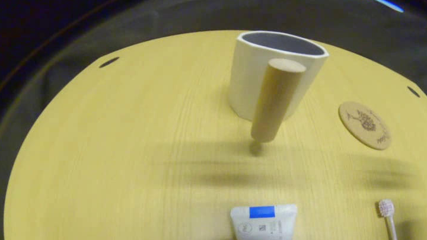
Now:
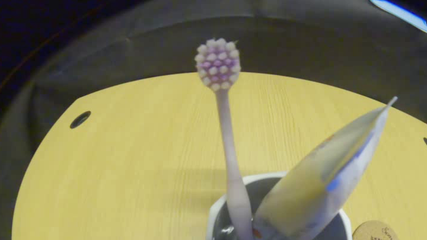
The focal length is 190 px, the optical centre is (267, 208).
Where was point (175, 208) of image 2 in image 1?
[193, 75]
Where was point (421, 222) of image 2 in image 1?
[406, 123]
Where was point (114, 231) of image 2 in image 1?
[135, 94]
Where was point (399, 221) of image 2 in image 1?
[382, 112]
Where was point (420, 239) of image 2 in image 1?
[407, 134]
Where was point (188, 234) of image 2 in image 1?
[203, 86]
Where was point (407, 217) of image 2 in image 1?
[390, 114]
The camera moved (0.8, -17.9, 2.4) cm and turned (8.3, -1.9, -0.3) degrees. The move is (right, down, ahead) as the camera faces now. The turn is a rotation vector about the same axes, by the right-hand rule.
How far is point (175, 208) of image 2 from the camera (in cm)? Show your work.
In image 1: (193, 75)
Lens distortion: too large to triangulate
Depth by eye ≈ 19.2 cm
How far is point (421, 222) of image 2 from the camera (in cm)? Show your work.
In image 1: (406, 123)
Lens distortion: too large to triangulate
Depth by eye ≈ 25.8 cm
